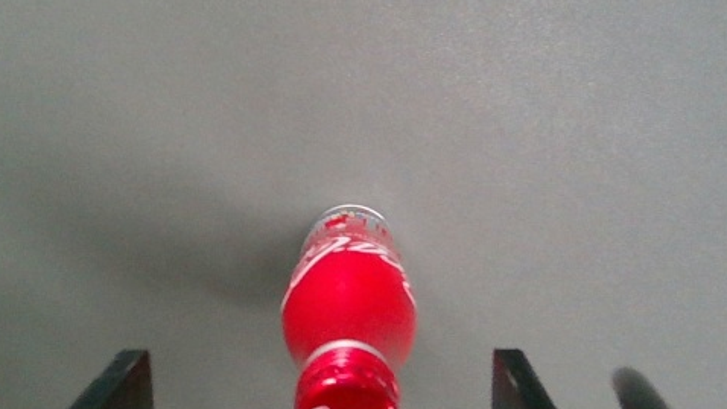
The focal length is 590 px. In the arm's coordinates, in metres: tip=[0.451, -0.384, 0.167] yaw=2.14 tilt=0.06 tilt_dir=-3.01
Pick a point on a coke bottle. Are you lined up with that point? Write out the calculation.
Coke bottle: at (336, 362)
Where the gripper would land: (315, 360)
Gap right in the image: about 0.006 m
Gap up in the image: about 0.007 m
Image right, in the arm's axes = (cos(yaw), sin(yaw)) = (cos(2.14), sin(2.14)) = (-0.539, 0.842)
Image up, in the arm's axes = (-sin(yaw), cos(yaw)) = (-0.842, -0.539)
Move = gap right * image right + gap up * image up = 0.006 * (-0.539, 0.842) + 0.007 * (-0.842, -0.539) = (-0.009, 0.001) m
Target = tip + move = (0.451, -0.384) + (-0.009, 0.001) = (0.442, -0.383) m
Distance to move = sqrt((-0.009)^2 + 0.001^2) = 0.009 m
Lined up (within 0.02 m)? 0.009 < 0.02, so yes
